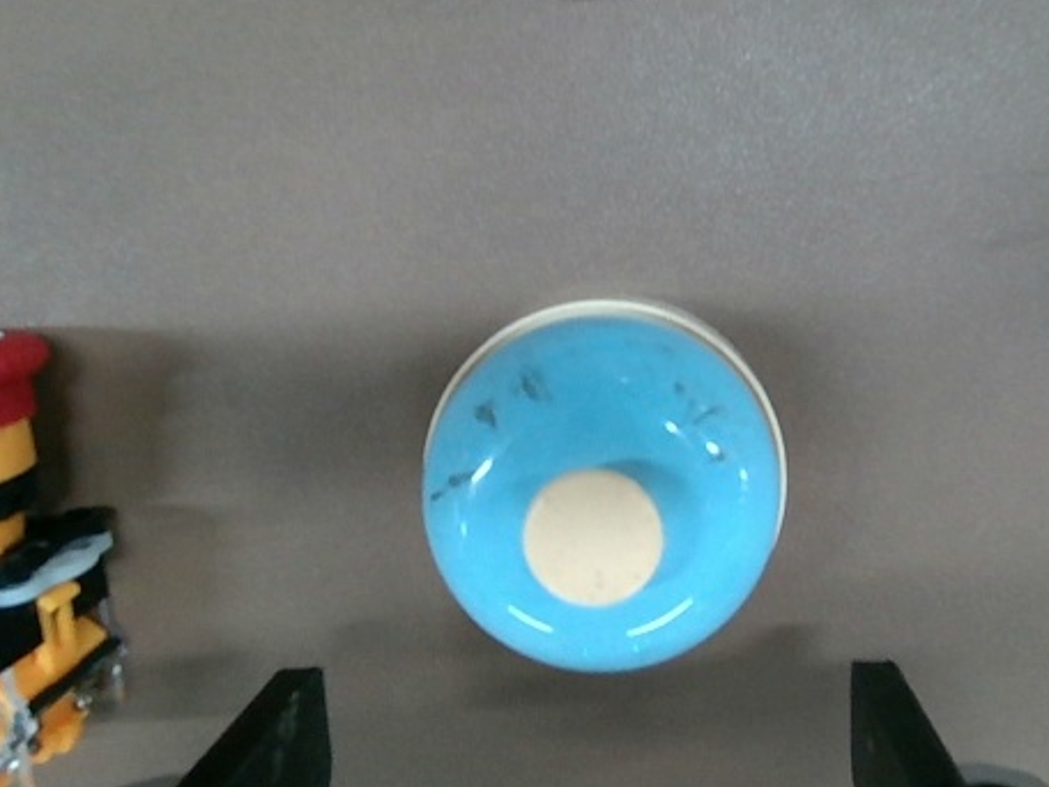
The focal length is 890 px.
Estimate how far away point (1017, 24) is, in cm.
15.5
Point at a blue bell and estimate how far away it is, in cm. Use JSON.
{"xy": [603, 518], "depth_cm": 12.6}
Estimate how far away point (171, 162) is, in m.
0.159
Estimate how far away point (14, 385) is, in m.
0.149
